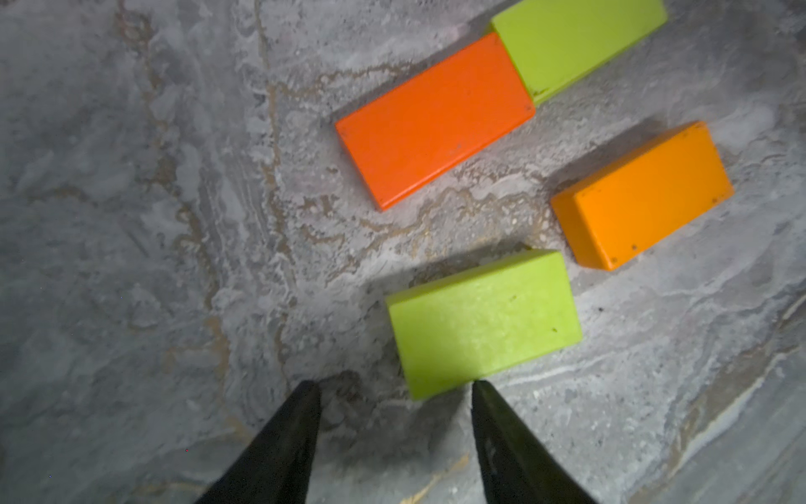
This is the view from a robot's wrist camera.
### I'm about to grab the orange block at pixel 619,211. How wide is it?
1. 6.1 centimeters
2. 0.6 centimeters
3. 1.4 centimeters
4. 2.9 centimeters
4

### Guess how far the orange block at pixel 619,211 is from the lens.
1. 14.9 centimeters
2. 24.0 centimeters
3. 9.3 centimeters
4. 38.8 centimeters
3

